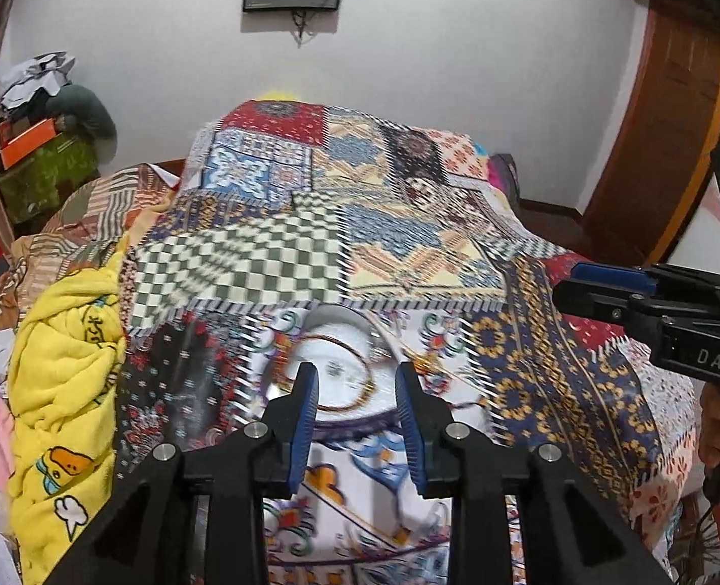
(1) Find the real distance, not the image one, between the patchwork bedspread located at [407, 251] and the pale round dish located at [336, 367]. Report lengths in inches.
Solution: 6.3 in
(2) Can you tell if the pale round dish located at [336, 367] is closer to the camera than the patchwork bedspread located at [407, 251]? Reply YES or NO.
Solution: YES
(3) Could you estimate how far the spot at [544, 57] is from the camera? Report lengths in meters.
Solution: 1.075 m
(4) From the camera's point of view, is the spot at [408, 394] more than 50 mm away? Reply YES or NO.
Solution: YES
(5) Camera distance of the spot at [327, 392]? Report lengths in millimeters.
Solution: 201 mm
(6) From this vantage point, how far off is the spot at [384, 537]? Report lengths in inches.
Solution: 5.7 in
